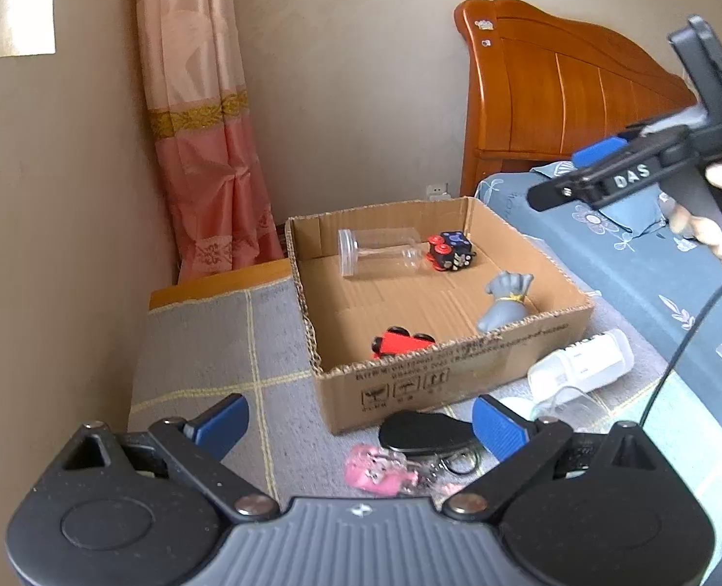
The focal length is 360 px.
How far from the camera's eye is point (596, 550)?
0.124ft

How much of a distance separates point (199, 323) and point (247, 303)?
0.060 meters

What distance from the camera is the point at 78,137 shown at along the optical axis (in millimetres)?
332

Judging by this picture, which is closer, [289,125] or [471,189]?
[289,125]

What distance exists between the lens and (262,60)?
2.809ft

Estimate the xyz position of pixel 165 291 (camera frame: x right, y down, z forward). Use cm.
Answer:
(-25.5, -0.4, 42.6)

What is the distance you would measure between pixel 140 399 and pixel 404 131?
1.100 meters

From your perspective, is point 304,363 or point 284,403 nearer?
point 284,403

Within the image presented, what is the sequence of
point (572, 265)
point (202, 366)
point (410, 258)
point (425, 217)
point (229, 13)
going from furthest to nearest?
point (572, 265) > point (229, 13) > point (425, 217) > point (410, 258) > point (202, 366)

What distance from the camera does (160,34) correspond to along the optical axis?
480 millimetres

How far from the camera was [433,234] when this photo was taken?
0.478 meters

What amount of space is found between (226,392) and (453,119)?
116.0cm

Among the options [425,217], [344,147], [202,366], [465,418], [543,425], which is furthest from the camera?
[344,147]

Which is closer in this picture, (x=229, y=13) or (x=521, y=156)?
(x=229, y=13)

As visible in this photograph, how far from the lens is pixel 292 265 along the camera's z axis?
334 millimetres

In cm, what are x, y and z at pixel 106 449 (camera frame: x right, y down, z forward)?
(-6.4, 3.8, 6.8)

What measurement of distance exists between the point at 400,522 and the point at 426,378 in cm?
20.7

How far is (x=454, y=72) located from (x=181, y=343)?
115.1 cm

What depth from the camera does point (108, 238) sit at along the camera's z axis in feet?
1.407

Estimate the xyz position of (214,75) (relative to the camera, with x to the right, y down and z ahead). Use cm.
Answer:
(-28.5, -43.1, 57.9)

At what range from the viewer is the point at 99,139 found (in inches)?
15.81

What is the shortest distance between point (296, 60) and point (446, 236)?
81.0 cm

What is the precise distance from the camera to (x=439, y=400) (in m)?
0.280
